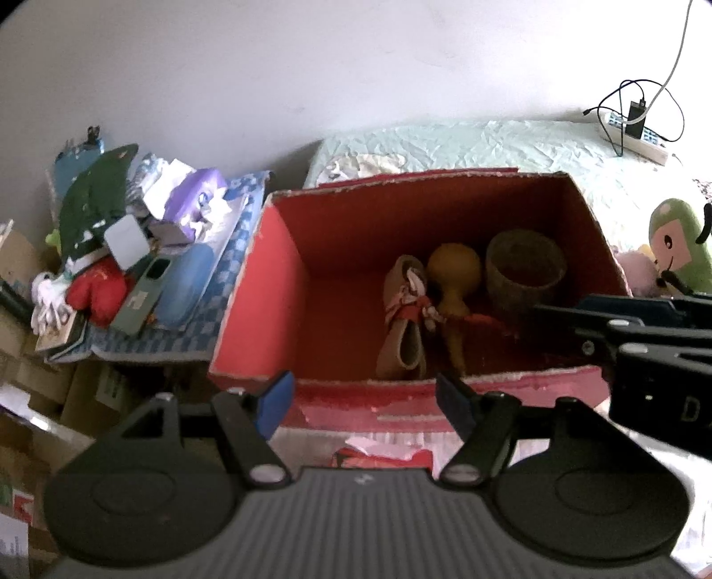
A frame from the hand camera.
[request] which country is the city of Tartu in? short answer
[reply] Estonia
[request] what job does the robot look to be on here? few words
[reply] picking or placing items in a box
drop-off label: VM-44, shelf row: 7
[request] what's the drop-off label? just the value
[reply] VM-44
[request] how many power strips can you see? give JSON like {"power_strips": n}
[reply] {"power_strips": 1}
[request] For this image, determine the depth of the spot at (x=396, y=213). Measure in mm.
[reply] 303 mm
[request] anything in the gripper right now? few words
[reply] no, nothing held
